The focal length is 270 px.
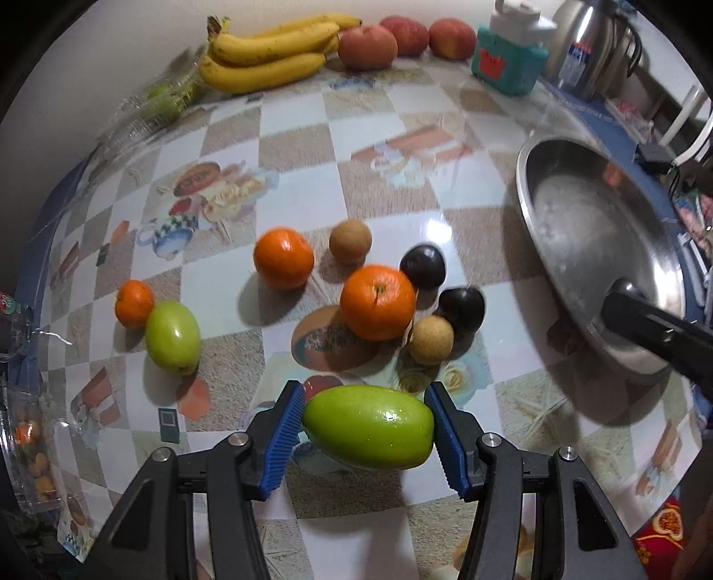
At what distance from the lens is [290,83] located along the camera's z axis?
0.235 m

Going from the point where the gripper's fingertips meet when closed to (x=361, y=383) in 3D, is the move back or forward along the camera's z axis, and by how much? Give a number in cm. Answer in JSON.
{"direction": "forward", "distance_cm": 2.2}

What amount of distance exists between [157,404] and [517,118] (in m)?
0.437

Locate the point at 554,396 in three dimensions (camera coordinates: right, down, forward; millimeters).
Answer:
(130, 55, 144)

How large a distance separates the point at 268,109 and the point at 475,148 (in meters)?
0.215

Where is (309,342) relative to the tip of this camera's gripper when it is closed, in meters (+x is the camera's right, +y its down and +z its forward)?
(-0.030, -0.018, 0.030)

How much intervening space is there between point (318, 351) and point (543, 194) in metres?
0.225

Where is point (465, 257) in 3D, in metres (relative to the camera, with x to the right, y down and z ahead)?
(0.069, -0.038, 0.171)

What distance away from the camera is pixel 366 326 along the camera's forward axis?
0.135m

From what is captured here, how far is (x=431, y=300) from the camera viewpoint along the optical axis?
16.4 centimetres

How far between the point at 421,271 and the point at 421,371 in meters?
0.058

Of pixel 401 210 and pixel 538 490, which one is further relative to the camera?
pixel 401 210

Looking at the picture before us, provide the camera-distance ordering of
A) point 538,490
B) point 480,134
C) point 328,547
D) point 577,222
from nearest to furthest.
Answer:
point 538,490, point 328,547, point 577,222, point 480,134

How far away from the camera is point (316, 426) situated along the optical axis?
0.330 ft

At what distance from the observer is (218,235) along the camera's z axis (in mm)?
183

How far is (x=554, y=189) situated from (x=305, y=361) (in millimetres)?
255

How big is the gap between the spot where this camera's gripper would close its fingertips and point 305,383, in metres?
0.040

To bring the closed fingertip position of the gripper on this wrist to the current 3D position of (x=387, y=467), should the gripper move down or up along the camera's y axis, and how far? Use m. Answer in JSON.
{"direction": "down", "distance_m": 0.025}

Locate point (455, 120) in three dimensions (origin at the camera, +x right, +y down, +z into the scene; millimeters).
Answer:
(92, -188, 206)

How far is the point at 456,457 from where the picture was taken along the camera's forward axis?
71mm

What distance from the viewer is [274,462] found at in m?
0.072

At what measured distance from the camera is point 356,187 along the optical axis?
0.616 ft

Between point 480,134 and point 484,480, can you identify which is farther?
point 480,134

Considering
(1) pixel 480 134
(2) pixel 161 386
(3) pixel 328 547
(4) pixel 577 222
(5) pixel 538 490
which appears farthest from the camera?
(1) pixel 480 134

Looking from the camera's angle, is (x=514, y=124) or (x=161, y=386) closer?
(x=161, y=386)

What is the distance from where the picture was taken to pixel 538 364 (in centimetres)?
15.1

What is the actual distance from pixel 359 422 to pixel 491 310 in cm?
11.5
